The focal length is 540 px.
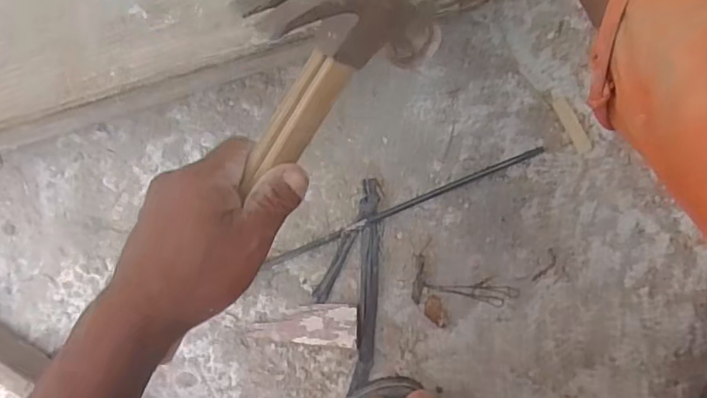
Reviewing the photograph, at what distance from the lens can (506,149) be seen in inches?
17.22

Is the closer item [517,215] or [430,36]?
[430,36]

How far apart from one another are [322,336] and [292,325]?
2.8 cm

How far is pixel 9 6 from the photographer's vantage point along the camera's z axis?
0.36 metres

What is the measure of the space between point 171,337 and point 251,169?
9.6 centimetres

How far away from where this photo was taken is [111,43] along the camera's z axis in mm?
351

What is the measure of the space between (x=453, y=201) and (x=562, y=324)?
5.52 inches

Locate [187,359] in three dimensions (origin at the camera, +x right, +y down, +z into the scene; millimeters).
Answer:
(-152, 148, 493)

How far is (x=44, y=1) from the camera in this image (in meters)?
0.35

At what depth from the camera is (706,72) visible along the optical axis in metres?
0.20

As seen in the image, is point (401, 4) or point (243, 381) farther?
point (243, 381)

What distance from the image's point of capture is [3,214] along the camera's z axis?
19.41 inches

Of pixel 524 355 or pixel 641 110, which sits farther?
pixel 524 355

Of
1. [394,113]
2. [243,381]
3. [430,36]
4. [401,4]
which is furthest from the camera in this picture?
[243,381]

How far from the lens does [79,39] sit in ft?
1.15

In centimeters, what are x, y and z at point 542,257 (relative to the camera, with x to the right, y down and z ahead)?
(15.8, 4.9, 44.8)

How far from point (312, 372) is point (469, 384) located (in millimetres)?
139

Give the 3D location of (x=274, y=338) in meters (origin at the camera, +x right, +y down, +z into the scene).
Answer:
(-0.070, 0.123, 0.476)

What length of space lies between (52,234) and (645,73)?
0.48m

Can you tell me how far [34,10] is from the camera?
0.36 m

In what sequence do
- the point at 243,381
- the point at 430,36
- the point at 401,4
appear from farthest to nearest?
the point at 243,381 → the point at 430,36 → the point at 401,4

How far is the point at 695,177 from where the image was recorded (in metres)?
0.21

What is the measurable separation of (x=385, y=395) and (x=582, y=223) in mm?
219
